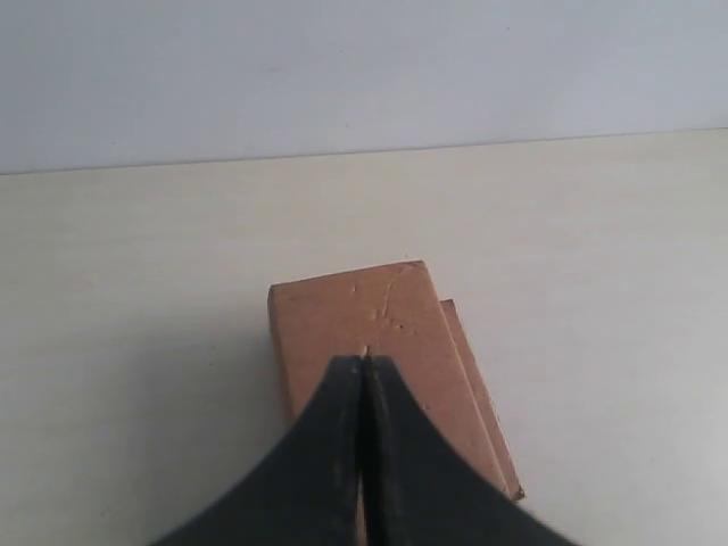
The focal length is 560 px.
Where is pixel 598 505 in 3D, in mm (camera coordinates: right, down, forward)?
(202, 220, 482)

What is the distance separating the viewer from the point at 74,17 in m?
0.47

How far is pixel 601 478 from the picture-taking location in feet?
1.62

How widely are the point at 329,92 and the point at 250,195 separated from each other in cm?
14.3

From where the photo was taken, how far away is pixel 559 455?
50.2 centimetres

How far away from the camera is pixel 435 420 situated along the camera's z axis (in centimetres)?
40.2

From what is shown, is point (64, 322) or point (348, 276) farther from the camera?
point (64, 322)

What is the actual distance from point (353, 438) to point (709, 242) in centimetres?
69.2

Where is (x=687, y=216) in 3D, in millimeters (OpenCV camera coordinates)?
(385, -36, 668)

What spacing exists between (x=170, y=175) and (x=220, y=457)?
317 millimetres

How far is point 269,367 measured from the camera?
520mm

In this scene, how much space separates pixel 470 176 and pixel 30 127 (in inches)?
18.69

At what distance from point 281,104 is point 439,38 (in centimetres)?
17.5

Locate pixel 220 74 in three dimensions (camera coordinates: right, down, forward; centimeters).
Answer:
(-13.7, -16.8, 54.6)

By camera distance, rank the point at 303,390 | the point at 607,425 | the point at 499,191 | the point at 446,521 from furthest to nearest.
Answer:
the point at 499,191
the point at 607,425
the point at 303,390
the point at 446,521

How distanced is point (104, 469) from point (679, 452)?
501mm

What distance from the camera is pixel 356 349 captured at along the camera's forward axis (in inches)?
16.77

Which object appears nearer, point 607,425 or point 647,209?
point 607,425

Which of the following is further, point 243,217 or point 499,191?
point 499,191

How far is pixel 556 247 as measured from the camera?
2.056ft

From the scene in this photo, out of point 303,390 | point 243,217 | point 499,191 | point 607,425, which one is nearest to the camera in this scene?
point 303,390

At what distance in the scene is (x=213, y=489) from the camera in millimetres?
460

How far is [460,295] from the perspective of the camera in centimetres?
58.1
